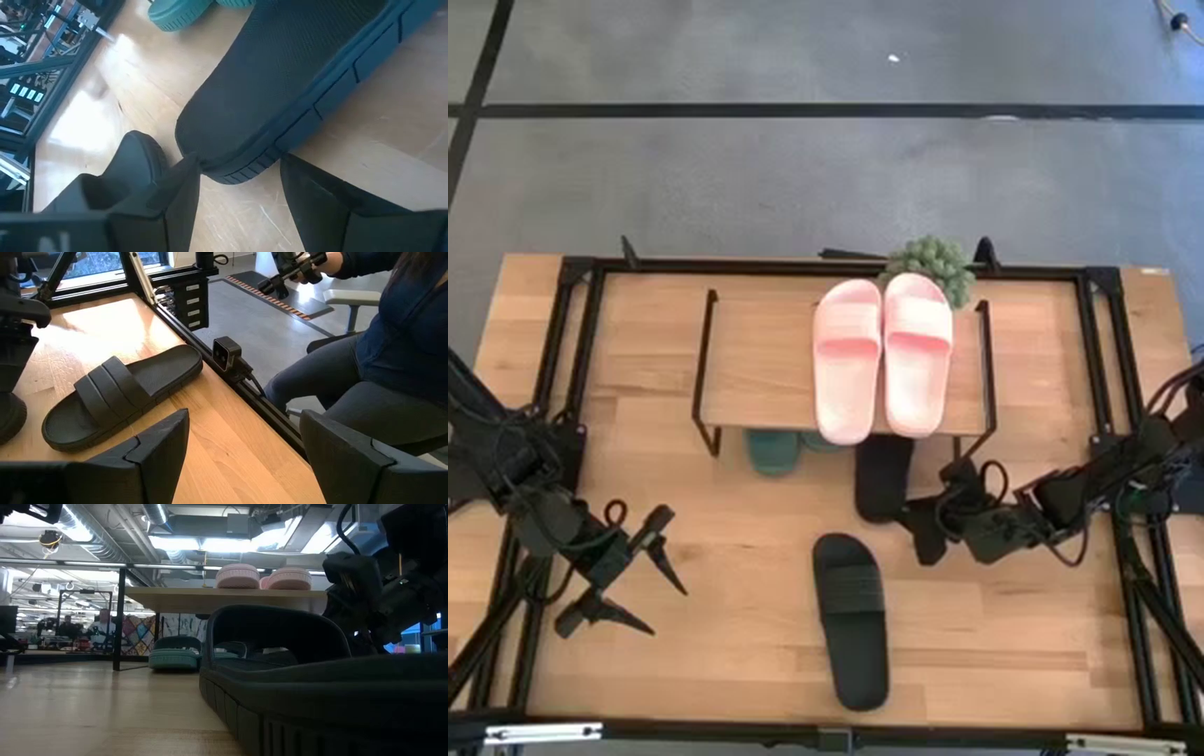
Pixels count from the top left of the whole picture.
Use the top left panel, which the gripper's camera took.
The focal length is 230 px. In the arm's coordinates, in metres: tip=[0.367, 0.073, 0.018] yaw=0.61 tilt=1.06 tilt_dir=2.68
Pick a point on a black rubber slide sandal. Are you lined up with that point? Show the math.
Black rubber slide sandal: pixel (294, 84)
Where the gripper would land if lowered vertically: (244, 163)
Gap right in the image ≈ 0.033 m
Gap up in the image ≈ 0.030 m
Image right, in the arm's axes = (cos(yaw), sin(yaw)) = (cos(0.61), sin(0.61)) = (0.820, 0.573)
Image up, in the arm's axes = (-sin(yaw), cos(yaw)) = (-0.573, 0.820)
Move = gap right × image right + gap up × image up = 0.033 × (0.820, 0.573) + 0.030 × (-0.573, 0.820) = (0.010, 0.044) m
Target = tip + move = (0.367, 0.073) + (0.010, 0.044) = (0.377, 0.117) m
Length of the move = √(0.010² + 0.044²) = 0.045 m
Lined up (within 0.02 m)? 0.045 ≥ 0.02, so no
